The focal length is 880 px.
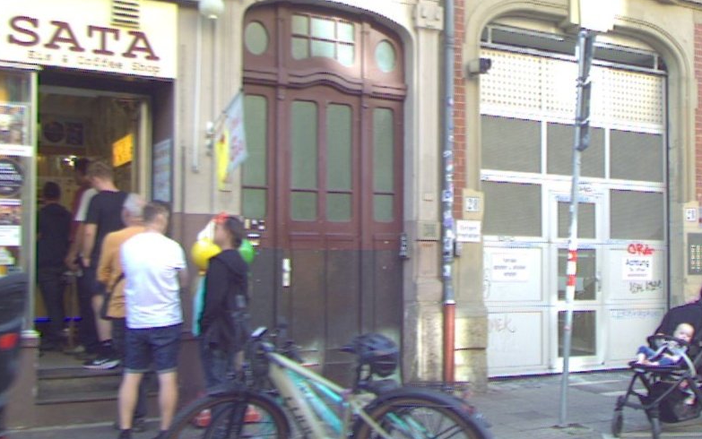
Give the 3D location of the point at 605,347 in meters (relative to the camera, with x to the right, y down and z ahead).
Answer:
(3.00, 1.45, 10.23)

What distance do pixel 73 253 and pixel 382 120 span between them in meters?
3.36

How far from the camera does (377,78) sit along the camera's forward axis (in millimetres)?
8754

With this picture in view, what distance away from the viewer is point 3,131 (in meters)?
7.08

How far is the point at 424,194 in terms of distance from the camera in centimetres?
881

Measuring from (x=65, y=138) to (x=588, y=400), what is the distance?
26.1ft

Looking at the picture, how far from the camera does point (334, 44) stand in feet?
34.4

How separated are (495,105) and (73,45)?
14.5 ft

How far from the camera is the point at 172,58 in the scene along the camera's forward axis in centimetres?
773

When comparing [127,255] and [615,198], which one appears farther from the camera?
[615,198]

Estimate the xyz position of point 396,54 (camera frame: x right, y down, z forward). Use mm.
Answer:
(462, -1592, 8891)

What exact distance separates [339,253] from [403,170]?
103cm

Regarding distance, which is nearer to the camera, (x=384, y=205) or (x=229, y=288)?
(x=229, y=288)

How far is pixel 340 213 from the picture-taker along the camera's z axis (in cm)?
861

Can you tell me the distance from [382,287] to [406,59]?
2.19 meters

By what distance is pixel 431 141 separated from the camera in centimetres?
892

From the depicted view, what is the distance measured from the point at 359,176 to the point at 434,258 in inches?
43.2

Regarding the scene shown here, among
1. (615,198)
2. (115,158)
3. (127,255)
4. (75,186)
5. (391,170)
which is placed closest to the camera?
(127,255)

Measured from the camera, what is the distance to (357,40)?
8754 millimetres

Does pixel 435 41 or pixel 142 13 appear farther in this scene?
pixel 435 41

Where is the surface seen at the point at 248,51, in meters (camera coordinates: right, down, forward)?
(-0.93, -1.48, 8.20)

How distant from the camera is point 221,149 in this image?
296 inches

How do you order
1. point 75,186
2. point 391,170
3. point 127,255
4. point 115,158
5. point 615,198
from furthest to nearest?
point 615,198
point 115,158
point 391,170
point 75,186
point 127,255
